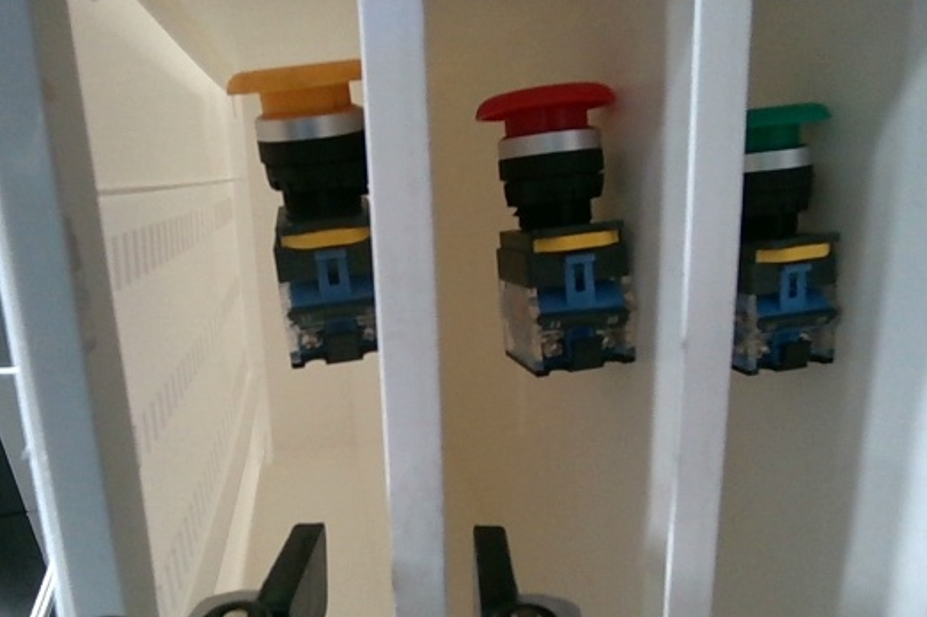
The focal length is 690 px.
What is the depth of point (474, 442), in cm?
28.8
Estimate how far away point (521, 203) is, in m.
0.189
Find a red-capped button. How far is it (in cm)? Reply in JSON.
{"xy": [552, 107], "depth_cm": 18.2}
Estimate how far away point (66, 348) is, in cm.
12.1
